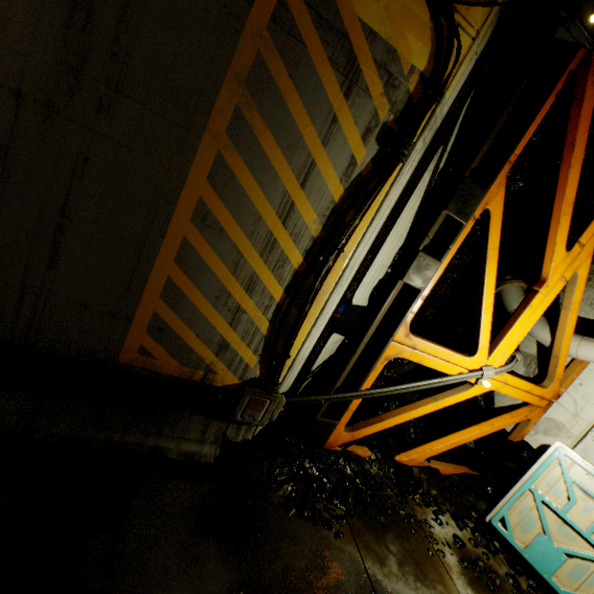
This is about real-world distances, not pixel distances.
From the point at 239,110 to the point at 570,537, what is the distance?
788 centimetres

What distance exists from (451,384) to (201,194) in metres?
7.53

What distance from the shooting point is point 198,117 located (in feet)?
9.62

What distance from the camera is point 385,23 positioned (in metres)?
3.00

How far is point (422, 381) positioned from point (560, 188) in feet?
11.6

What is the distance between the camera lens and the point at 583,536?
4879mm

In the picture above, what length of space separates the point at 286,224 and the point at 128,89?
6.27ft

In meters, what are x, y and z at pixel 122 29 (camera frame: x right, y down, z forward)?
(-1.47, -2.26, 2.56)

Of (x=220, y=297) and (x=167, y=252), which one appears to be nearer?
(x=167, y=252)

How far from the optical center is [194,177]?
123 inches

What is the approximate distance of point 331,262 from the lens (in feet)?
12.8

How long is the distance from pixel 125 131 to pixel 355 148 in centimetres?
232

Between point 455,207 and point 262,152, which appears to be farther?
point 455,207

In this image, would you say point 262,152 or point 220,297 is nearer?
point 262,152

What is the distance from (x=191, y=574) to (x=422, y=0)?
6083mm

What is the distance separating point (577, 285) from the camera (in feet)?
17.1

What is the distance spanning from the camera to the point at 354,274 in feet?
14.4

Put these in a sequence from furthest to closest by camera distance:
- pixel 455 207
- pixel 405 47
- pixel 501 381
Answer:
pixel 501 381, pixel 455 207, pixel 405 47

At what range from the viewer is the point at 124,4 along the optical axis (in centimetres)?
250

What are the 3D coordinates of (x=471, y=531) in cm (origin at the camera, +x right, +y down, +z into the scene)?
(308, 412, 545)

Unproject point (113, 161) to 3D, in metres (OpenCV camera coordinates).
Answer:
(-1.75, -1.30, 2.91)

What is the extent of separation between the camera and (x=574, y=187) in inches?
173

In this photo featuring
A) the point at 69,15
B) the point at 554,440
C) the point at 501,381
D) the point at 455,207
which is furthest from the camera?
the point at 554,440
